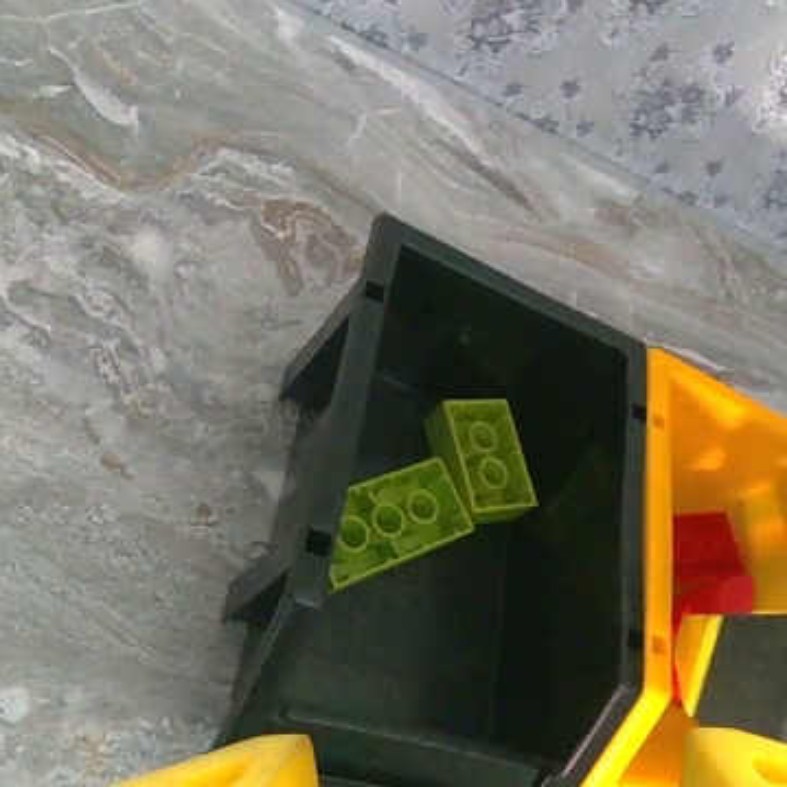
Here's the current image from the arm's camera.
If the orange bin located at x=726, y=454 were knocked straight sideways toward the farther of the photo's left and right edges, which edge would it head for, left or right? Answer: left
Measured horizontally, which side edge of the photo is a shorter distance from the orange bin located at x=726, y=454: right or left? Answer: right
